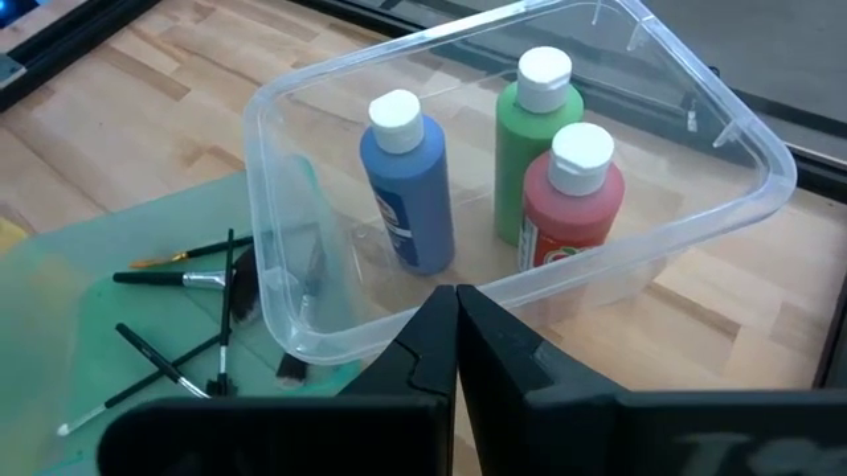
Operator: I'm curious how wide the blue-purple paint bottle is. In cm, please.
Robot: 4.7cm
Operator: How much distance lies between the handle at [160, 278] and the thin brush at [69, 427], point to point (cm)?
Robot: 12.7cm
